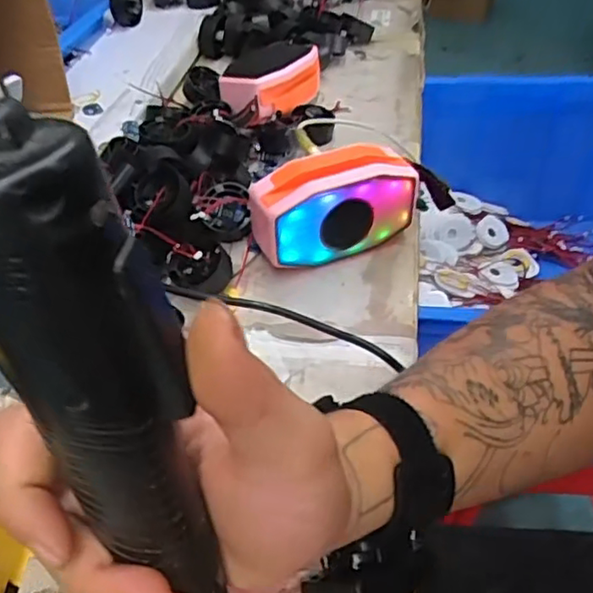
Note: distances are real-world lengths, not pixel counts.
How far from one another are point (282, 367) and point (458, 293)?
397mm

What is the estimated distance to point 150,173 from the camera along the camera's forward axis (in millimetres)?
563

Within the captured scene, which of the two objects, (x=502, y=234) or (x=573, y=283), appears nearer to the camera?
(x=573, y=283)

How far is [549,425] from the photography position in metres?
0.299

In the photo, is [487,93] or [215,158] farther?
[487,93]

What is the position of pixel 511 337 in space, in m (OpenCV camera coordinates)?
(0.109, 0.021, 0.318)

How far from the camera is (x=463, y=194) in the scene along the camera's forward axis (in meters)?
0.991

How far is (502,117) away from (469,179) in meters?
0.098

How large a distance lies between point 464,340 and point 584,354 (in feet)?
0.198

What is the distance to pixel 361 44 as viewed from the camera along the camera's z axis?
93.5 cm

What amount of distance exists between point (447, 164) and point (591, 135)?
20.7 cm

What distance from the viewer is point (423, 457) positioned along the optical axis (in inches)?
10.20

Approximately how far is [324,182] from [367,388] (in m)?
0.177

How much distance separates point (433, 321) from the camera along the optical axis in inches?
22.55

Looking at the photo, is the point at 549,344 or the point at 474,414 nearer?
the point at 474,414

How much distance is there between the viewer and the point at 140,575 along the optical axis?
0.184 m

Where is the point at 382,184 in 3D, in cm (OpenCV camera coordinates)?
(7.4, -9.5, 55.0)

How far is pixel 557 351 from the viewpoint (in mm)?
313

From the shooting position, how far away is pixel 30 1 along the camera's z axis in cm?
67.1

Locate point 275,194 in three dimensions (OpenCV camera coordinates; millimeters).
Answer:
(-18, -86, 539)

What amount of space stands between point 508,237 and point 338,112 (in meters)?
0.337

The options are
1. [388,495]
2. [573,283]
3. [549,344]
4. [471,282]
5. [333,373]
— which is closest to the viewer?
[388,495]

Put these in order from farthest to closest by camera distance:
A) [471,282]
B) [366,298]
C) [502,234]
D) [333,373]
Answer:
[502,234], [471,282], [366,298], [333,373]
